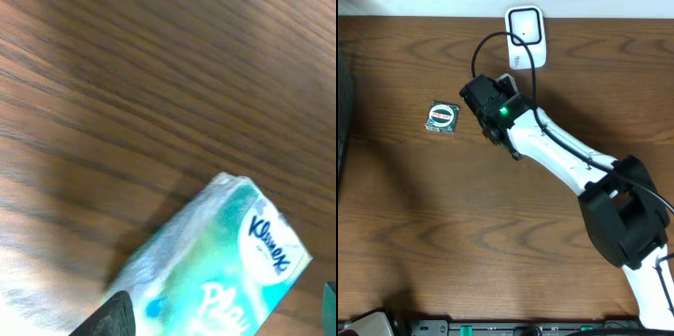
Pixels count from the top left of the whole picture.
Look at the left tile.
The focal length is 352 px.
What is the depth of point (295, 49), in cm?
18.0
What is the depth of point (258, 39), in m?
0.171
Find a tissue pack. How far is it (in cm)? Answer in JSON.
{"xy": [205, 290], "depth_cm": 12.4}
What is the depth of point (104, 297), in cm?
14.0
